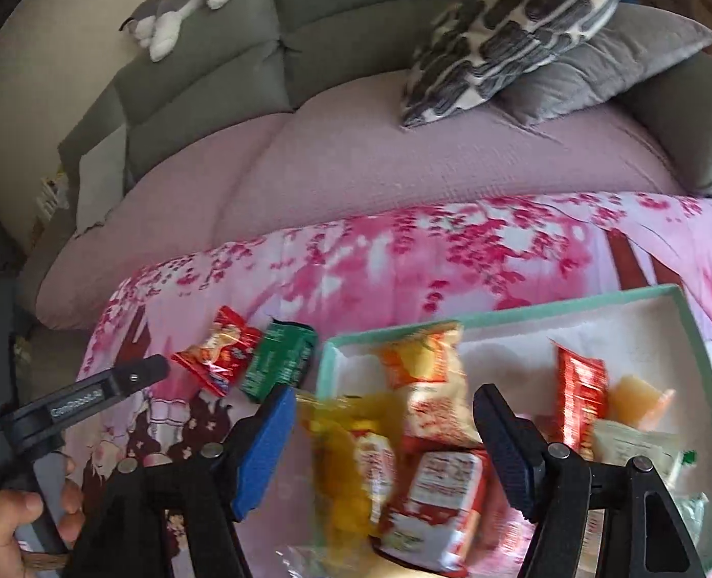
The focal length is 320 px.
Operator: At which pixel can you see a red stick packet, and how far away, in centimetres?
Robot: (581,393), 15cm
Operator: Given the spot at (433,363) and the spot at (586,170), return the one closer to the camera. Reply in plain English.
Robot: Of the spot at (433,363) and the spot at (586,170), the one in front from the camera's view is the spot at (433,363).
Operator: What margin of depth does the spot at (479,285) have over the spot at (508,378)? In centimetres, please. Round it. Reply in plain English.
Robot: The distance from the camera to the spot at (479,285) exceeds that to the spot at (508,378) by 5cm.
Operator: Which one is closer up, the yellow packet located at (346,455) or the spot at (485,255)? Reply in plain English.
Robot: In this photo, of the yellow packet located at (346,455) and the spot at (485,255), the one closer to the camera is the yellow packet located at (346,455).
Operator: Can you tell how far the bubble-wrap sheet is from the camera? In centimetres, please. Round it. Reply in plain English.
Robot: No bubble-wrap sheet in view, so I can't say.
